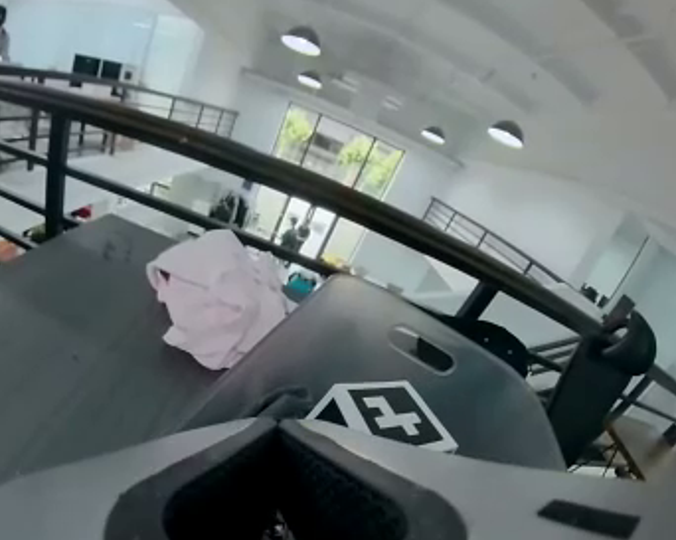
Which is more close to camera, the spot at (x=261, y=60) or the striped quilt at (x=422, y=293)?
not visible
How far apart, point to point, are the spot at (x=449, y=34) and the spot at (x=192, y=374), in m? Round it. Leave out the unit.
5.6
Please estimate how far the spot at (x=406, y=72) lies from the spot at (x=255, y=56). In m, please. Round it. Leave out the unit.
3.1
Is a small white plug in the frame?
no
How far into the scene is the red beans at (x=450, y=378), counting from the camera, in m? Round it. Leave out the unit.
can't see any red beans
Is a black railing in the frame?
yes
